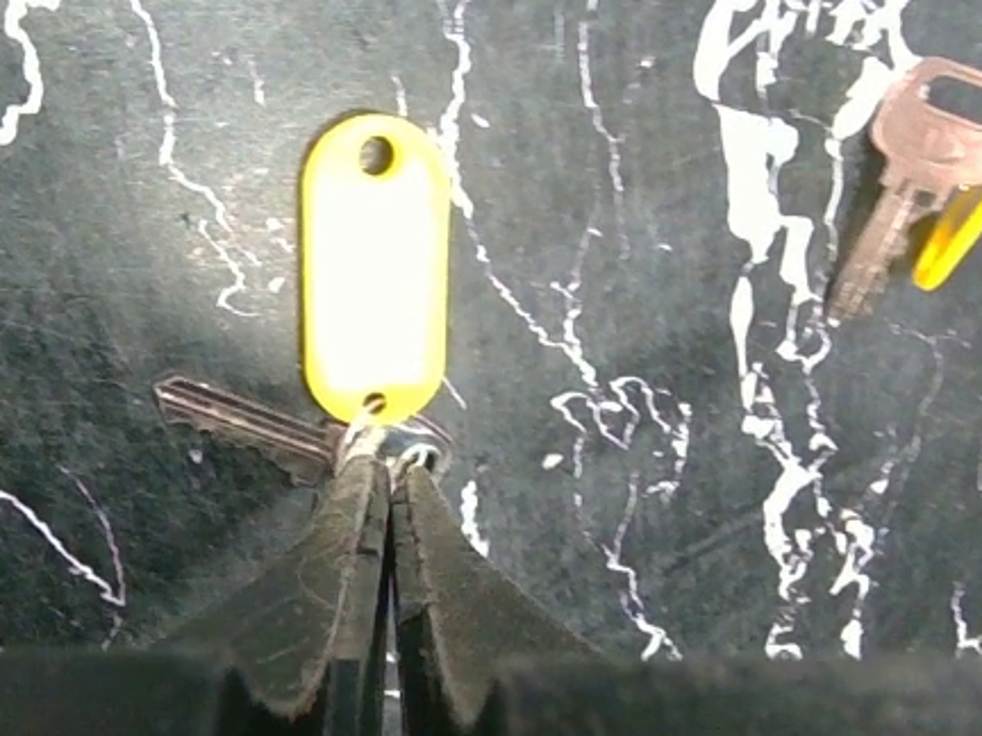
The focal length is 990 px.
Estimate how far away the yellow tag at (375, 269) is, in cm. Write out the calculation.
Real span: about 2.3 cm
Opposite edges: (303, 269), (446, 269)
Span in the image = 446 - 303 = 143 px
Distance from the camera = focal length * real span / span in the image = 990 * 2.3 / 143 = 15.9 cm
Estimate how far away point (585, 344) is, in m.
0.179
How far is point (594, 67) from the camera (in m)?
0.162
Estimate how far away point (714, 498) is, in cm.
20.8
